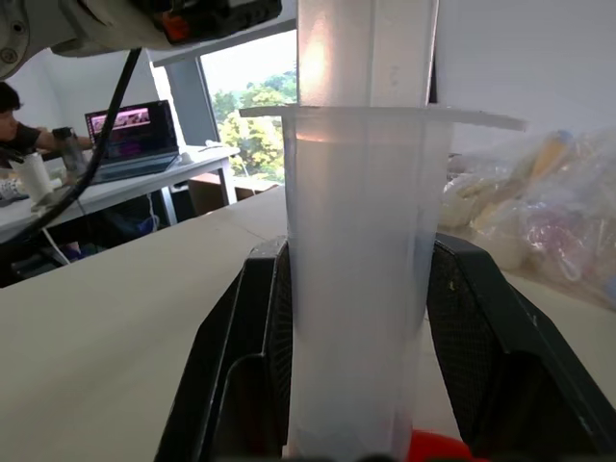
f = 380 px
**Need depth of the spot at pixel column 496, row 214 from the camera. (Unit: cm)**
35.1

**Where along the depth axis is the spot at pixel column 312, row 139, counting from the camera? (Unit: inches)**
3.0

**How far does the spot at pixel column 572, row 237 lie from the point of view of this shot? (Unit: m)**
0.313

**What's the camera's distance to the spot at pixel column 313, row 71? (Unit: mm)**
78

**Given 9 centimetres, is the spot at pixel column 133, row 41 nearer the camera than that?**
No

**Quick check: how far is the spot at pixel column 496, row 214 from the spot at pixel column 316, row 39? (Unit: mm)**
328

